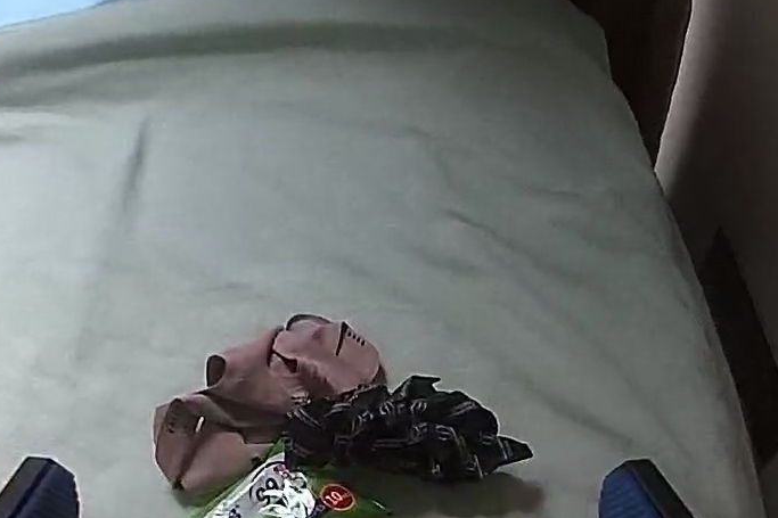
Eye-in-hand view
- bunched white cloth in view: no
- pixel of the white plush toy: white plush toy not visible
